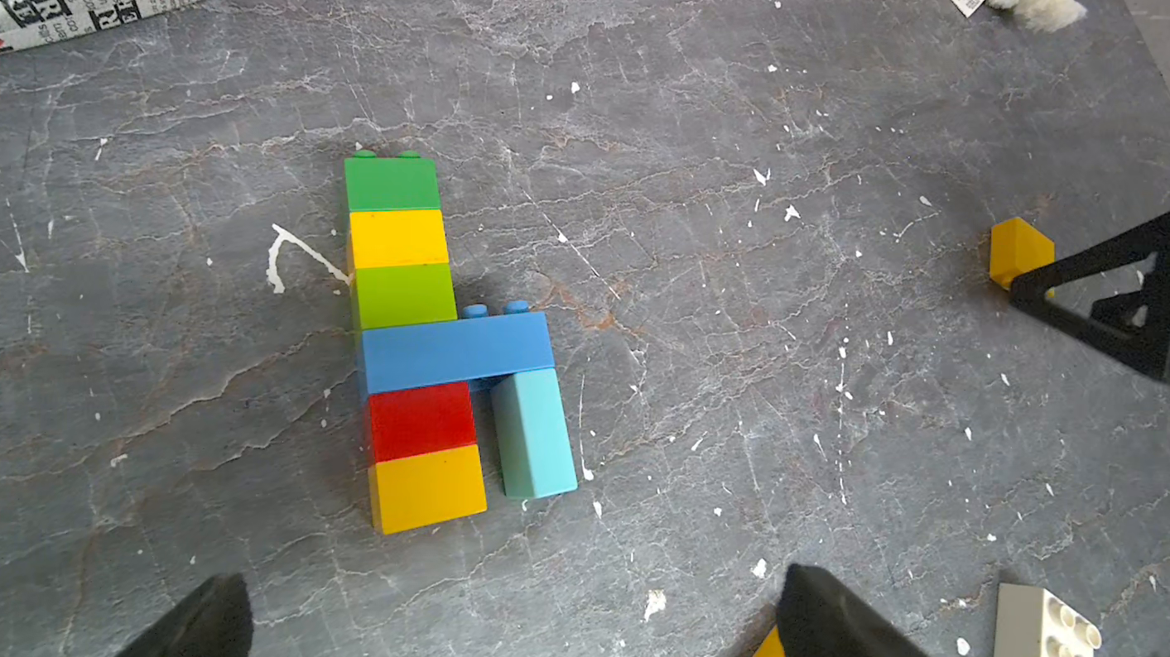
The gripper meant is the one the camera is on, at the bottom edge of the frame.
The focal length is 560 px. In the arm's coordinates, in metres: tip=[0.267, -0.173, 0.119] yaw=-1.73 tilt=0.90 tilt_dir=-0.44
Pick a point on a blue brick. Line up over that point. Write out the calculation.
Blue brick: pixel (531, 423)
Where the gripper would land: (414, 574)
Offset right in the image: about 0.030 m
Offset up in the image: about 0.044 m
Image right, in the arm's axes = (cos(yaw), sin(yaw)) = (cos(-1.73), sin(-1.73)) = (-0.159, -0.987)
Image up, in the arm's axes = (-sin(yaw), cos(yaw)) = (0.987, -0.159)
Move = offset right * image right + offset up * image up = 0.030 * (-0.159, -0.987) + 0.044 * (0.987, -0.159) = (0.039, -0.037) m
Goal = tip + move = (0.267, -0.173) + (0.039, -0.037) = (0.306, -0.210) m
Length of the move = sqrt(0.039^2 + (-0.037)^2) = 0.054 m
Lined up before moving (within 0.02 m)? 0.054 >= 0.02, so no
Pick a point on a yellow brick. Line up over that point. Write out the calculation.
Yellow brick: pixel (426, 488)
Where the gripper would land: (414, 574)
Offset right in the image: about -0.003 m
Offset up in the image: about 0.024 m
Image right, in the arm's axes = (cos(yaw), sin(yaw)) = (cos(-1.73), sin(-1.73)) = (-0.159, -0.987)
Image up, in the arm's axes = (-sin(yaw), cos(yaw)) = (0.987, -0.159)
Move = offset right * image right + offset up * image up = -0.003 * (-0.159, -0.987) + 0.024 * (0.987, -0.159) = (0.024, -0.001) m
Goal = tip + move = (0.267, -0.173) + (0.024, -0.001) = (0.291, -0.174) m
Length of the move = sqrt(0.024^2 + (-0.001)^2) = 0.024 m
Lined up before moving (within 0.02 m)? 0.024 >= 0.02, so no
